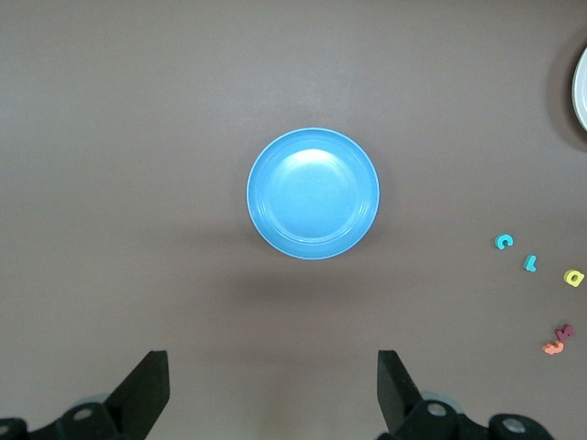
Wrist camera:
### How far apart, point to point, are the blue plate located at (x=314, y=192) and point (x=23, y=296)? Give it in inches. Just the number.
20.2

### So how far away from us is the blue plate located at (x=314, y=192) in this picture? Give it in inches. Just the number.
21.6

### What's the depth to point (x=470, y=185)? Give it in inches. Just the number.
21.7

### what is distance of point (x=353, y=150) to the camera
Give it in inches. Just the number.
20.7

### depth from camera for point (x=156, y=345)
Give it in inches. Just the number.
23.7

